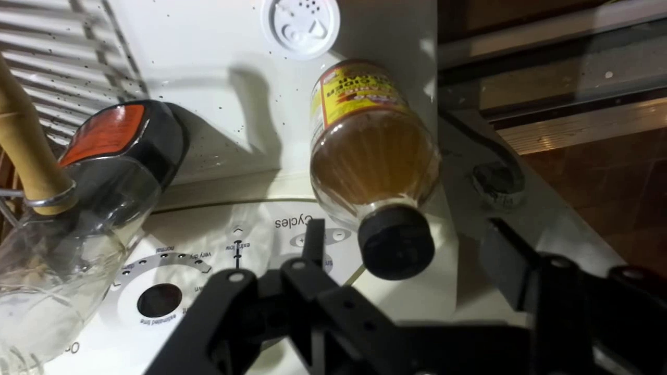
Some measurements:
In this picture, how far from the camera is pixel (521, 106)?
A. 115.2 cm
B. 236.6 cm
A
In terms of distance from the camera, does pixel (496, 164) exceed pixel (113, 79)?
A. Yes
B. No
A
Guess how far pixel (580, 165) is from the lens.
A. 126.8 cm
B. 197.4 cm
A
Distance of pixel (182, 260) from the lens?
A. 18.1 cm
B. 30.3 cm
B
